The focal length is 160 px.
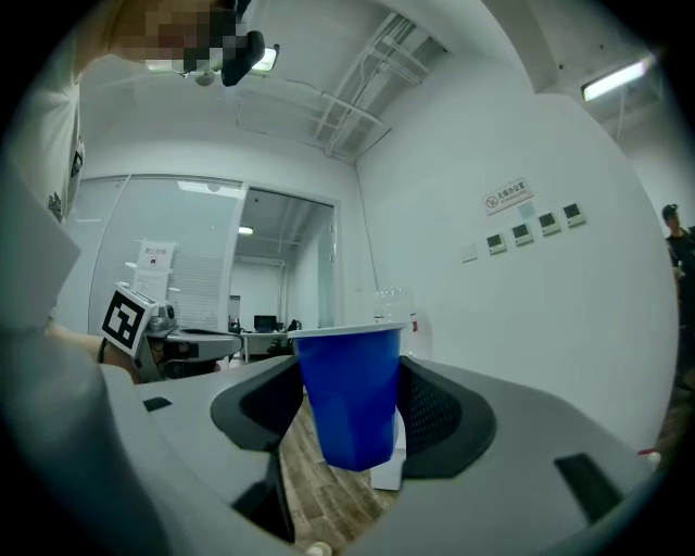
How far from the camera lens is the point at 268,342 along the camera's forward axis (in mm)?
4134

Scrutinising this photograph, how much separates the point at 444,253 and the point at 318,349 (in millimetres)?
1027

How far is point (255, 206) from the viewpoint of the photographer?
3123 mm

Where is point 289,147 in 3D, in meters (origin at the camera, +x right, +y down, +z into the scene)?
(-0.705, -1.559, 1.595)

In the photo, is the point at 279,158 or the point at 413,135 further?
the point at 279,158

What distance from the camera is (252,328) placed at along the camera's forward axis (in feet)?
13.779

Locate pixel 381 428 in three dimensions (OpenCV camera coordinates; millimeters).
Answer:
(18, 82, 69)

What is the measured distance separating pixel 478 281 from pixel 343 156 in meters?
2.152

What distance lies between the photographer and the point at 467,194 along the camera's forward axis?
757 mm

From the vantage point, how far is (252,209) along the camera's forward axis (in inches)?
125.39

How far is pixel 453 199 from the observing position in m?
0.837

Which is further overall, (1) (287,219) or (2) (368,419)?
(1) (287,219)

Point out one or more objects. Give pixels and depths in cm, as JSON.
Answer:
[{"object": "cup", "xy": [348, 396], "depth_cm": 6.9}]

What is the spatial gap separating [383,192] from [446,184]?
655 millimetres

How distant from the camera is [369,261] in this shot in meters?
1.542

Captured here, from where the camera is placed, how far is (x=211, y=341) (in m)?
0.163

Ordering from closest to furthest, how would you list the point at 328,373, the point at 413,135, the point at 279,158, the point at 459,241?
the point at 328,373, the point at 459,241, the point at 413,135, the point at 279,158

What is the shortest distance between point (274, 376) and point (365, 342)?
4.4 cm
